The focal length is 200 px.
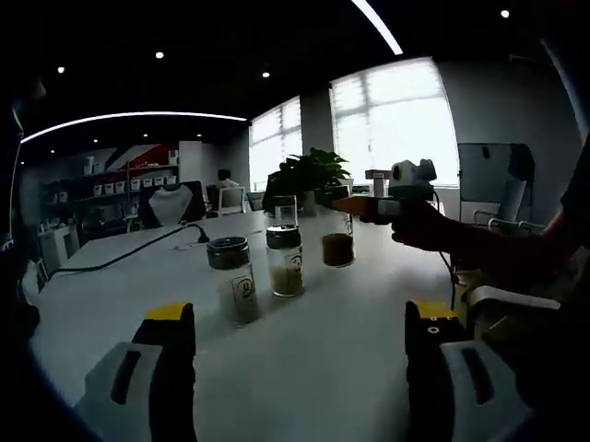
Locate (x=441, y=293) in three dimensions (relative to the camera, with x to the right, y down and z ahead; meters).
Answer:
(0.184, 0.096, 0.194)

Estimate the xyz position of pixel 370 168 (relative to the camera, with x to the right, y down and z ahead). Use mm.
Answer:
(905, -691, 2395)

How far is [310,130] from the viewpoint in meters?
2.909

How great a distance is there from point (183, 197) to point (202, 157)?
4.312 meters

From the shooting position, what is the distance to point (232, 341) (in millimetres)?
151

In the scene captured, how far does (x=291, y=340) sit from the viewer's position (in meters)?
0.156

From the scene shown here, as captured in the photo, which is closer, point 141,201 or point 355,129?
point 141,201

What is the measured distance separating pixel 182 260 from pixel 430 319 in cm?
45.1

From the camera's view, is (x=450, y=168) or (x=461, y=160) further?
(x=450, y=168)

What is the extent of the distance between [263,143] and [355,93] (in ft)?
7.281

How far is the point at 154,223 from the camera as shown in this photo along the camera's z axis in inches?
36.43

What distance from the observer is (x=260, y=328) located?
0.570ft

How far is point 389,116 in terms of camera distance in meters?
2.050

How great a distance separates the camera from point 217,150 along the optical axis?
4883mm

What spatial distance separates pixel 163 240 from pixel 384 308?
0.683 m

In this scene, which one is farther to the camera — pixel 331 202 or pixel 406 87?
pixel 406 87

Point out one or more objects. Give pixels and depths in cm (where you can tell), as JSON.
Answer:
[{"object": "white table", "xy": [304, 350], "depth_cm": 14.2}, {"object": "tall empty glass", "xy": [284, 210]}, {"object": "potted plant", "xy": [304, 180], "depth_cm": 101.4}]

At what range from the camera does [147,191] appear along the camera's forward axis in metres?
0.941
